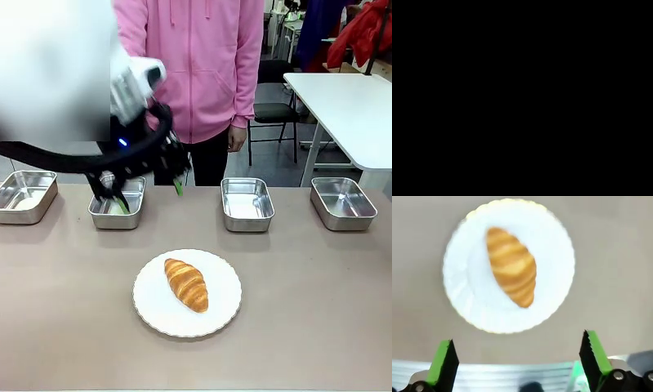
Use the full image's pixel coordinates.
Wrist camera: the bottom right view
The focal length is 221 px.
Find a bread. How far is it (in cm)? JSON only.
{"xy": [511, 266], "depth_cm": 31.9}
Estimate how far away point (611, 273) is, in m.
0.419
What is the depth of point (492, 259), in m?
0.326
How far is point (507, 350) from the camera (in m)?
0.415
